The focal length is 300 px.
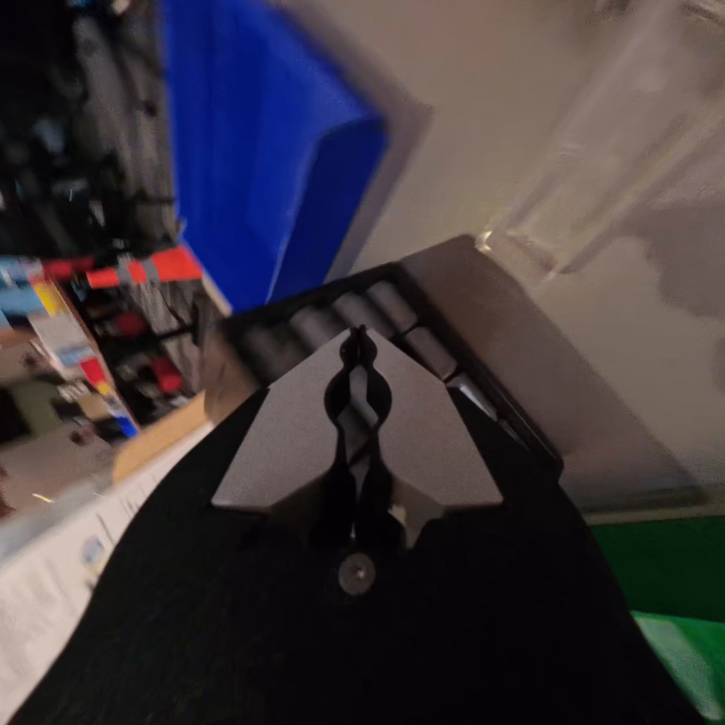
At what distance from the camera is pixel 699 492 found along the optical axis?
236mm

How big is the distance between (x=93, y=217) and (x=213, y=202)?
265.4cm

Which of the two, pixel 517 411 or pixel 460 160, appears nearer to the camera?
pixel 460 160

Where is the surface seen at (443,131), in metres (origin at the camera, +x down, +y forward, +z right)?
(-0.191, 0.251, 0.067)

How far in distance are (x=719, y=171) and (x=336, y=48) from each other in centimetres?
30.9

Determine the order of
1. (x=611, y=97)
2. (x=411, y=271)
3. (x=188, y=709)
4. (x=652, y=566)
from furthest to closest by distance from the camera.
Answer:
(x=411, y=271), (x=652, y=566), (x=611, y=97), (x=188, y=709)

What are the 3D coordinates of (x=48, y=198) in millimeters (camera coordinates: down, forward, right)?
(-1137, 2102, -2173)

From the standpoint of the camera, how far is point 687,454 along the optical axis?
9.12 inches

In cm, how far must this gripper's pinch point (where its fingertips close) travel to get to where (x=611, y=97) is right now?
21.1

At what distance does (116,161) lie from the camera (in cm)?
252.4

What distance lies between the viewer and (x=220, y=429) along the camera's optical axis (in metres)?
0.082

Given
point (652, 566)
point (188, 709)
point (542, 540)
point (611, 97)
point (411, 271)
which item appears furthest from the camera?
point (411, 271)

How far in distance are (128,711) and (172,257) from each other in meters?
2.019

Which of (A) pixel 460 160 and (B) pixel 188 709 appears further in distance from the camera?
(A) pixel 460 160

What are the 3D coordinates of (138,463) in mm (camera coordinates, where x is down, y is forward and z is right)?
(133, 400, -295)

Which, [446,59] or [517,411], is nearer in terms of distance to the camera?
[446,59]

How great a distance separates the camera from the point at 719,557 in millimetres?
202

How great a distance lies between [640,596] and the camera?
0.208 m

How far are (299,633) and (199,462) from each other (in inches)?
1.75

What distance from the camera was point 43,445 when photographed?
4651mm

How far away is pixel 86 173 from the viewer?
8.689 ft

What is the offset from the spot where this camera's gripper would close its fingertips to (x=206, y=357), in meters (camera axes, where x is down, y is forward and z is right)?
(0.011, 0.075, -0.117)

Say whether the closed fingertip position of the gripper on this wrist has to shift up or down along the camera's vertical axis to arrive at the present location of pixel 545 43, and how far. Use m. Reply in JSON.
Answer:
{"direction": "up", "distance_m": 0.187}

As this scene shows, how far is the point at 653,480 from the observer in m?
0.253

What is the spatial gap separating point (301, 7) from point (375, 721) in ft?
1.498

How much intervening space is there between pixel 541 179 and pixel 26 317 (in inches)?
197.57

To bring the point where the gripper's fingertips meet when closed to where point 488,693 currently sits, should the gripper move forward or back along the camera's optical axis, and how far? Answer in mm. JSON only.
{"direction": "back", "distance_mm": 114}
